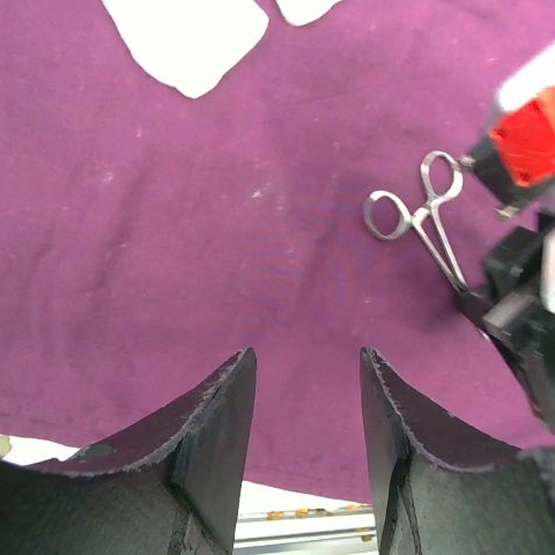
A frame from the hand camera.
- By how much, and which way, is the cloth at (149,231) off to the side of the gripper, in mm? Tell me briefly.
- Laterally, the cloth at (149,231) lies away from the gripper tips by 75mm left.
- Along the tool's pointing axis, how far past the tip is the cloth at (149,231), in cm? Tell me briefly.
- The axial distance from the jaws to the cloth at (149,231) is 7cm.
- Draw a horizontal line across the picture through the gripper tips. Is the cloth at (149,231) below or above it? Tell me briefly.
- The cloth at (149,231) appears above the gripper tips in the picture.
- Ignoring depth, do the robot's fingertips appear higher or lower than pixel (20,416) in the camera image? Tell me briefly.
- The robot's fingertips are higher in the camera image.
